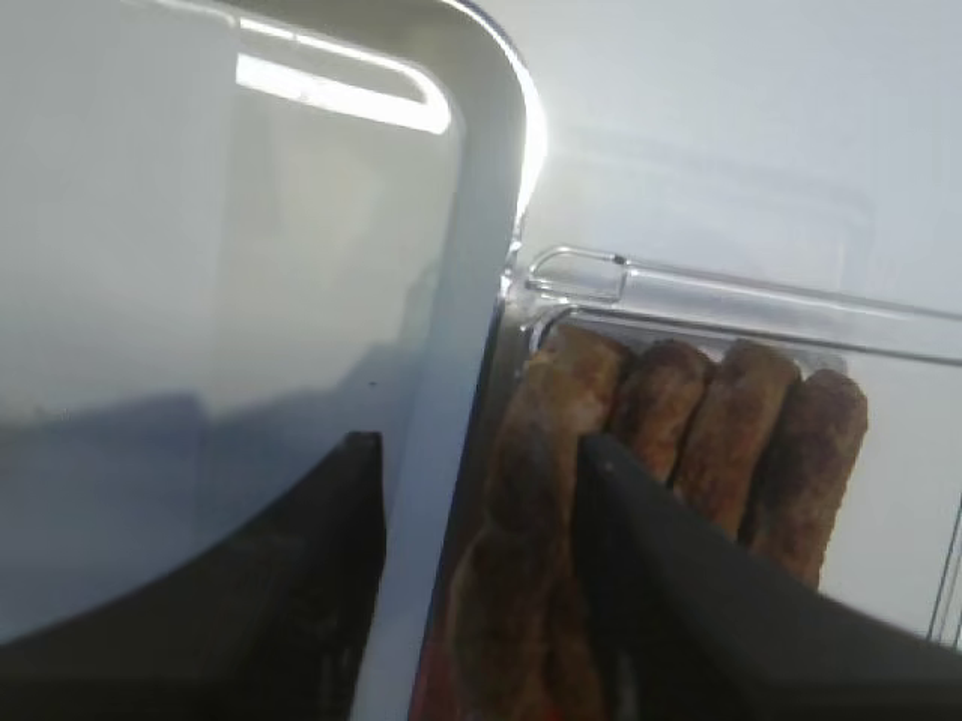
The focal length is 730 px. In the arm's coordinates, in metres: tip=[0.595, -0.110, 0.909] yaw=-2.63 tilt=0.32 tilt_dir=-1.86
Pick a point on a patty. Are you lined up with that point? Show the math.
Patty: at (529, 496)
Spot straight below the gripper: (474, 476)
Offset right in the image ~ 0.009 m
Offset up in the image ~ -0.003 m
Image right, in the arm's axes = (cos(yaw), sin(yaw)) = (cos(-2.63), sin(-2.63)) = (-0.872, -0.490)
Image up, in the arm's axes = (-sin(yaw), cos(yaw)) = (0.490, -0.872)
Move = offset right * image right + offset up * image up = 0.009 * (-0.872, -0.490) + (-0.003) * (0.490, -0.872) = (-0.009, -0.002) m
Target = tip + move = (0.595, -0.110) + (-0.009, -0.002) = (0.586, -0.112) m
Distance to move = sqrt((-0.009)**2 + (-0.002)**2) = 0.009 m
Lined up (within 0.02 m)? 0.009 < 0.02, so yes
